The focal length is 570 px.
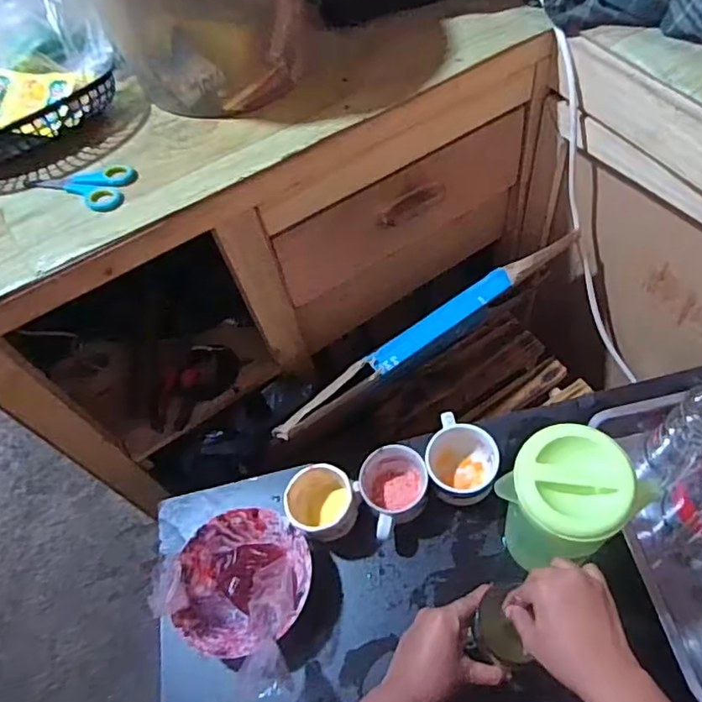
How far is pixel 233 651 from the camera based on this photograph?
617 millimetres

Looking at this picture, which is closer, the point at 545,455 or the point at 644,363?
the point at 545,455

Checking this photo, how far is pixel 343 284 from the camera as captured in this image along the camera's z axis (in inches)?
34.26

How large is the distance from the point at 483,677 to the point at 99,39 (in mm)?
792

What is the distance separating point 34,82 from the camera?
0.700 m

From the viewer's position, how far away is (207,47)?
64.2 cm

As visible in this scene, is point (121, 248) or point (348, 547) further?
point (348, 547)

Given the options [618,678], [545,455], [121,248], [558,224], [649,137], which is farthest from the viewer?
[558,224]

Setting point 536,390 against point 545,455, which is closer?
point 545,455

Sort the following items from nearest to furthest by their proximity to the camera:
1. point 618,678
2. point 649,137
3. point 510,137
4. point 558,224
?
point 618,678
point 649,137
point 510,137
point 558,224

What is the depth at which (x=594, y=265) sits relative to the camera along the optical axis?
89.7 centimetres

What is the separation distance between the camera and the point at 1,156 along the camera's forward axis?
695 millimetres

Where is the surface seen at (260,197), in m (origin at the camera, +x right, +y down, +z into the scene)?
(-0.095, -0.169, 0.661)

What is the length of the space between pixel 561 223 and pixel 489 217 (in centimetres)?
12.0

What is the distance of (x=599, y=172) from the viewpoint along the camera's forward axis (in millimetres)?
793

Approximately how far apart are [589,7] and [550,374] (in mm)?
519

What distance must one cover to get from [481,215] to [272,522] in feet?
1.939

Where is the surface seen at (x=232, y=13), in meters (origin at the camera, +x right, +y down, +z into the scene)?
(-0.118, -0.350, 0.629)

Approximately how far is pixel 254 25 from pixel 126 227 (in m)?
0.259

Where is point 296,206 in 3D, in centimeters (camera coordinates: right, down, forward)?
(-5.9, -17.0, 69.9)

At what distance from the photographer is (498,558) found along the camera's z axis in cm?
66.6

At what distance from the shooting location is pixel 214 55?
2.126 feet

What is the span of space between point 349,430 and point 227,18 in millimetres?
603
